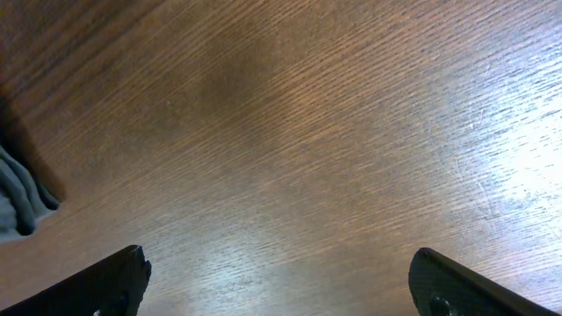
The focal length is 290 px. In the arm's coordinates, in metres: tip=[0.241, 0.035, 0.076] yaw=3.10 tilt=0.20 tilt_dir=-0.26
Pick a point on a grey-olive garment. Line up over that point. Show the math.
Grey-olive garment: pixel (28, 203)
Where the gripper would land: (307, 159)
Gap right in the picture ≈ -0.223 m
Gap up in the picture ≈ -0.054 m
Picture right, in the arm's axes = (cos(yaw), sin(yaw)) = (cos(3.10), sin(3.10)) = (-0.999, 0.042)
Picture up, in the arm's axes = (-sin(yaw), cos(yaw)) = (-0.042, -0.999)
Move = gap right · picture right + gap up · picture up = -0.223 · (-0.999, 0.042) + (-0.054) · (-0.042, -0.999) = (0.225, 0.045) m
New position = tip + move = (0.241, 0.035) + (0.225, 0.045) = (0.466, 0.080) m
Length of the move = √(0.225² + 0.045²) = 0.229 m
Lined up to begin with (within 0.02 m)? 0.229 ≥ 0.02, so no
